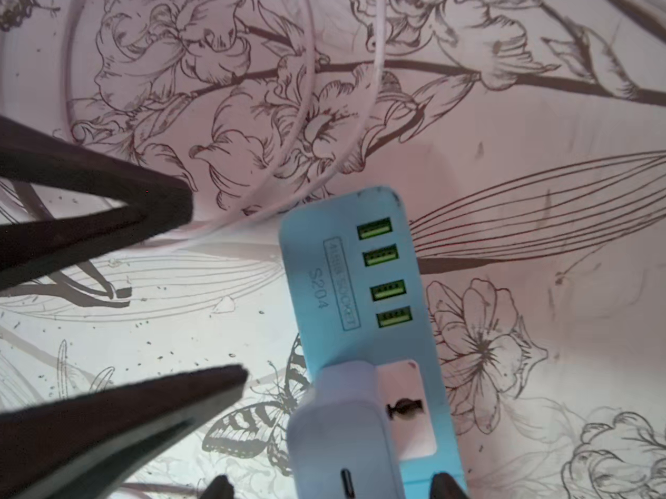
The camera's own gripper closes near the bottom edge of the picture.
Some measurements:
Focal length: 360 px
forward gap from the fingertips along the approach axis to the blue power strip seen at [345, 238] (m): 0.066
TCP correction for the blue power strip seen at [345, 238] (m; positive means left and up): -0.004, 0.046
